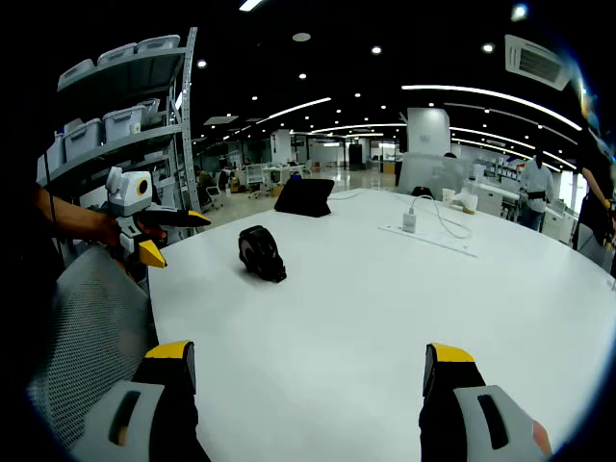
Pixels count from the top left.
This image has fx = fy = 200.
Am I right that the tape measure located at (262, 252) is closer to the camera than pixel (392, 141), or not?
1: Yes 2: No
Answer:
1: Yes
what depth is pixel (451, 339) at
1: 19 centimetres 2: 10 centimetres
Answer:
1: 19 centimetres
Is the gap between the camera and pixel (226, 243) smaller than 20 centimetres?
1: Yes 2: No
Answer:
2: No
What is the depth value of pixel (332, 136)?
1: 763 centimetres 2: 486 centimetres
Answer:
2: 486 centimetres
